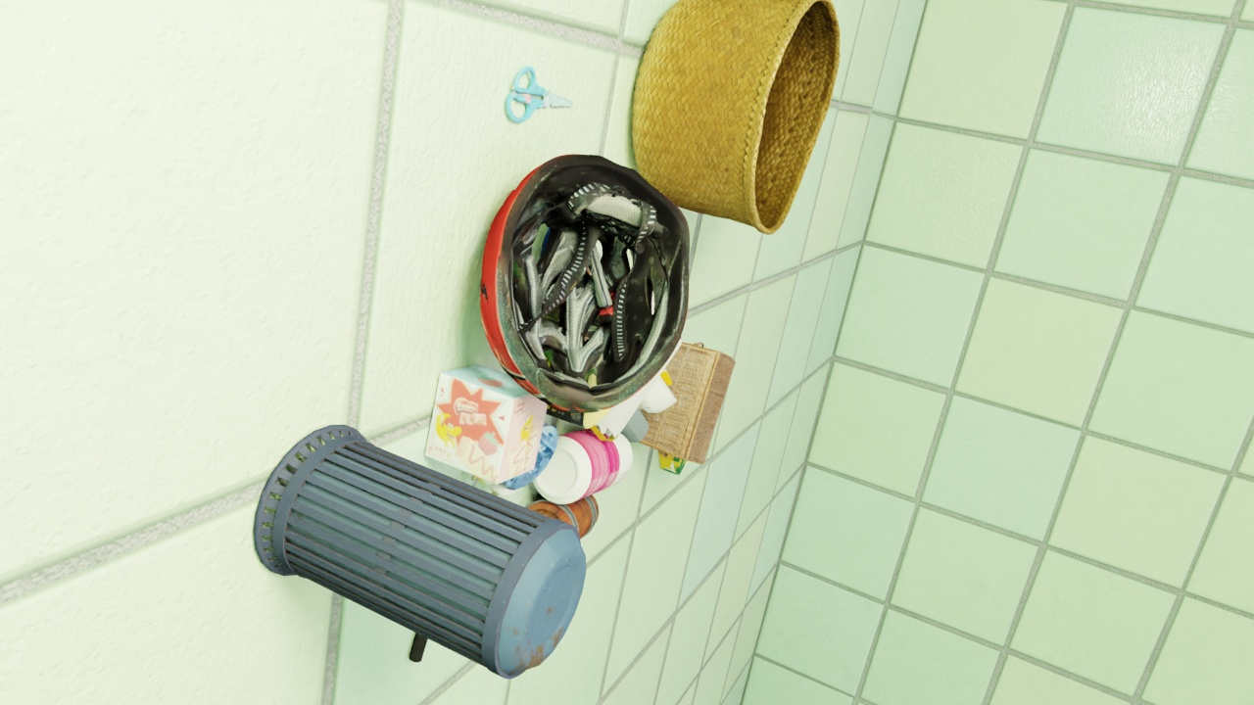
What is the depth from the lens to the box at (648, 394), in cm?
120.5
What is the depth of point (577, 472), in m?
1.175
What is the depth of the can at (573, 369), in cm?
106.7
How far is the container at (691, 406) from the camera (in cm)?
148.9
